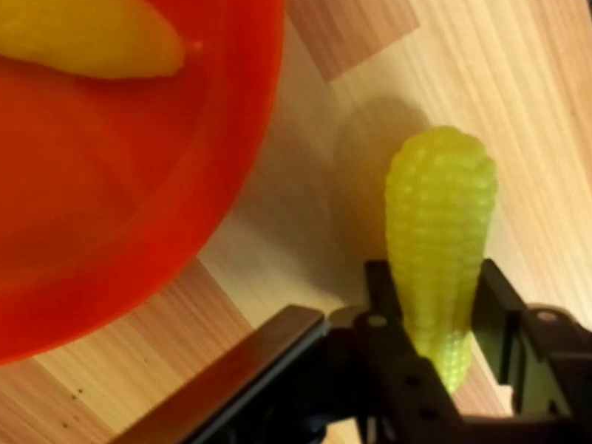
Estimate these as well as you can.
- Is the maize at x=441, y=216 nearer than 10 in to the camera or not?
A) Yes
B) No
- A
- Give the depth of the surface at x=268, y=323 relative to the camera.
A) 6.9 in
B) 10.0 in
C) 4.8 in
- C
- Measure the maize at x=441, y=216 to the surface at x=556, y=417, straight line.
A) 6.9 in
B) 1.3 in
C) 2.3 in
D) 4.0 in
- C
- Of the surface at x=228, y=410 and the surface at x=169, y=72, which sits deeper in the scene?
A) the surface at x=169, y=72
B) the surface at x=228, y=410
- A
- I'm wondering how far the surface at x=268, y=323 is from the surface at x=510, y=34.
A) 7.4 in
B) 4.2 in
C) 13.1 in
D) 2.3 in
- B
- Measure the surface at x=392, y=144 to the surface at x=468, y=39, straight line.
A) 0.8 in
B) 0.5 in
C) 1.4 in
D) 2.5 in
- C
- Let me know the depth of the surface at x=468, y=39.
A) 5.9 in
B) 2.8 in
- A
